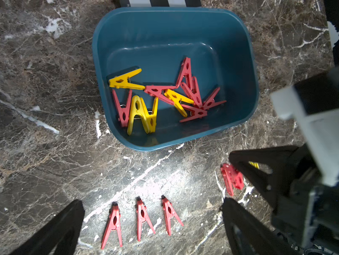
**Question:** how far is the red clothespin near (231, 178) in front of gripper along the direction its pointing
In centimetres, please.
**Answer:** ~14.3cm

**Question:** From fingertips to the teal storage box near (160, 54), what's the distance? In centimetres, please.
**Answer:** ~22.6cm

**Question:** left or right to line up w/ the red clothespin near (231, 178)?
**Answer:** Right

